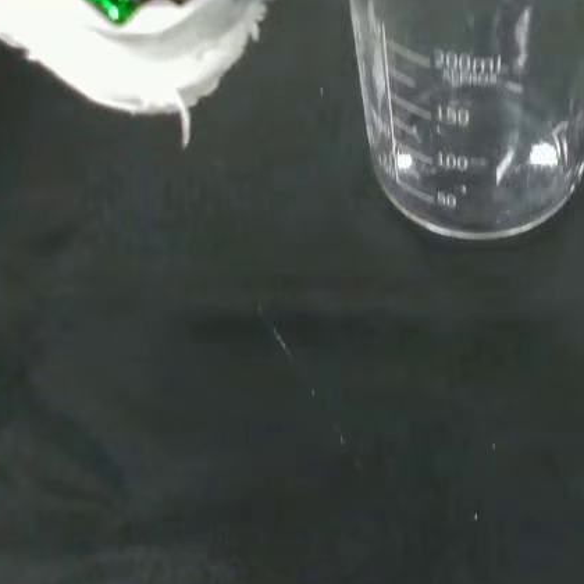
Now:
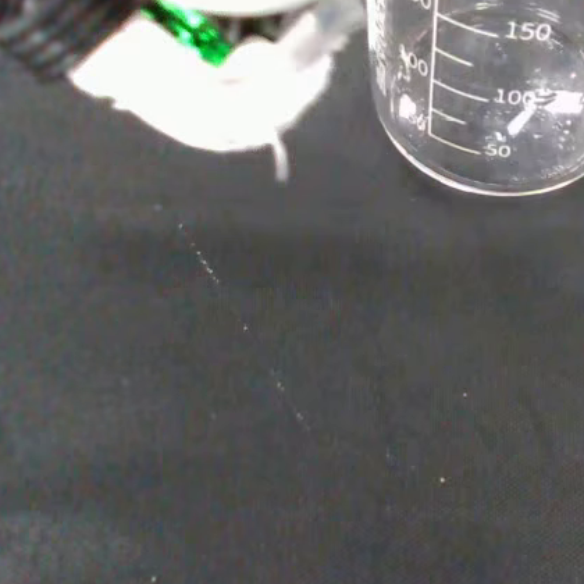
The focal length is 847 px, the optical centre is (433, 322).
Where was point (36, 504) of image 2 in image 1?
[151, 538]
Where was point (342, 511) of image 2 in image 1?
[395, 542]
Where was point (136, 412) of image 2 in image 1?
[227, 462]
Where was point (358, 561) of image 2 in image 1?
[408, 583]
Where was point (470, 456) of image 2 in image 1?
[499, 496]
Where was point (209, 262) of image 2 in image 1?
[282, 336]
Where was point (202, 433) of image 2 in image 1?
[280, 478]
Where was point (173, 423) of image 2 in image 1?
[256, 471]
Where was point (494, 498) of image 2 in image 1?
[519, 531]
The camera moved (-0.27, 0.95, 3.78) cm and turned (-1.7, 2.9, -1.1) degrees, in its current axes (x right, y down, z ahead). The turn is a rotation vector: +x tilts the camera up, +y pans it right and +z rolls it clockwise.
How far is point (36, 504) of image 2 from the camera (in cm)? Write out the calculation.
In image 1: (151, 538)
Lens distortion: small
With the camera's turn undone = (151, 538) rotated by (1.7, -2.9, 1.1) degrees = (101, 509)
Shift in x = 101 − 36 = 65 px
Pixels from centre = 101 − 433 = -332 px
Depth = (focal length × move right − pixels from centre × move ahead) / shift = (847 × (-0.27) − (-332) × 3.78) / 65 = (-228.69 − (-1254.96)) / 65 = 1026.27 / 65 = 15.8 cm
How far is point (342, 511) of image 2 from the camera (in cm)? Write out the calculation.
In image 1: (395, 542)
Lens distortion: small
With the camera's turn undone = (395, 542) rotated by (1.7, -2.9, 1.1) degrees = (348, 515)
Shift in x = 348 − 342 = 6 px, too small to triangulate
Depth by eye ≈ 16.6 cm
